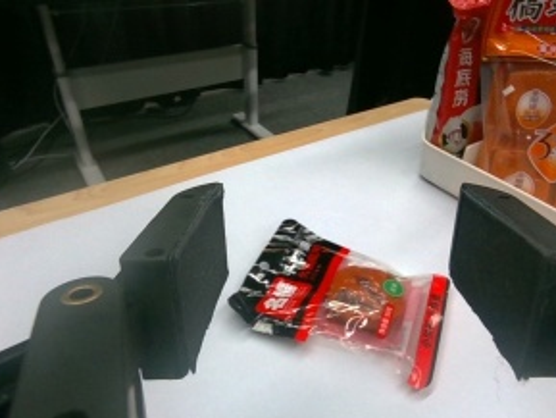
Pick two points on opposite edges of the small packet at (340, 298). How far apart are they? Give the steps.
Physical size ≈ 15.5 cm
Edge pixels: (253, 267), (439, 335)
Apparent size = sqrt((439 - 253)^2 + (335 - 267)^2) = 198 px
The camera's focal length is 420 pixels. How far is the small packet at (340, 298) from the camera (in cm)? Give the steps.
Depth = focal length * physical size / apparent size = 420 * 15.5 / 198 = 32.9 cm
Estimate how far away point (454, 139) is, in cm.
45.8
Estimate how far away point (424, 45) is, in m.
1.45
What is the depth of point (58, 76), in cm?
141.7
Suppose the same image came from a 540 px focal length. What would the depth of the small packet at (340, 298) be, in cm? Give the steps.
Depth = focal length * physical size / apparent size = 540 * 15.5 / 198 = 42.3 cm
